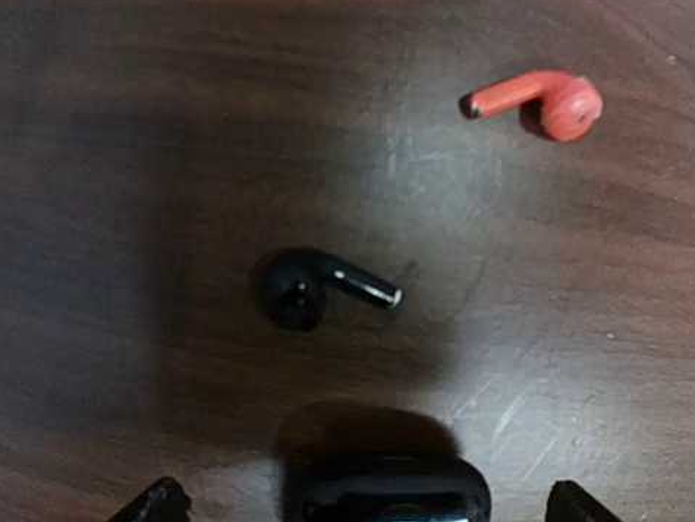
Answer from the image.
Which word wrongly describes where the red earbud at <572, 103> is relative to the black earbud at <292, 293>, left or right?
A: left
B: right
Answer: A: left
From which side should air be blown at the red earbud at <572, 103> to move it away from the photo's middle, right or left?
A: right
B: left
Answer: B: left
